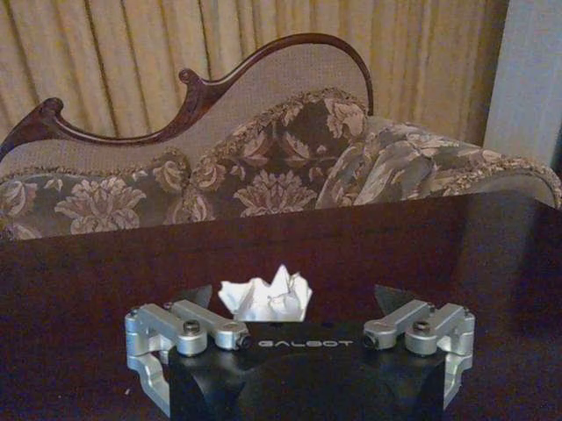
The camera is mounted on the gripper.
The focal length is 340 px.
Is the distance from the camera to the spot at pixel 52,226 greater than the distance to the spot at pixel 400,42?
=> nope
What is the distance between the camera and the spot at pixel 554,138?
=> 4.8 ft
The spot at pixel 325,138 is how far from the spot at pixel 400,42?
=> 3.8 ft
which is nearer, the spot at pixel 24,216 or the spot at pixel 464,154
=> the spot at pixel 464,154
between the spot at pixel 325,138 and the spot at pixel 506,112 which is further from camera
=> the spot at pixel 506,112
